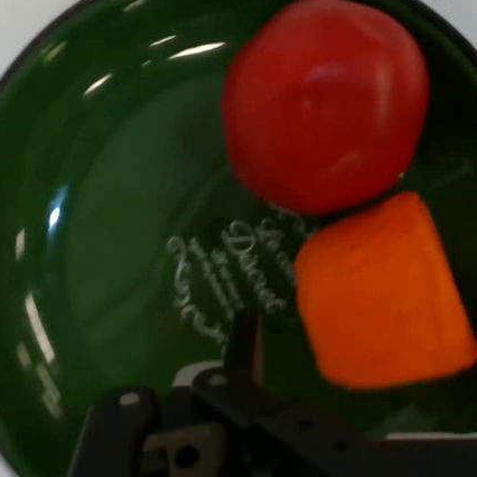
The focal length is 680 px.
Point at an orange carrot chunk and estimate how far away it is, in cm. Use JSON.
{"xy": [385, 293], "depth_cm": 20.9}
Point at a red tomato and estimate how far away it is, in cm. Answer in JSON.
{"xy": [323, 101], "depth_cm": 19.9}
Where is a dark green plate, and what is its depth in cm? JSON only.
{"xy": [69, 220], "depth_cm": 28.0}
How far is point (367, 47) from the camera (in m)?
0.201
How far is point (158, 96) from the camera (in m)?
0.276
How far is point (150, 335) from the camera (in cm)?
27.4
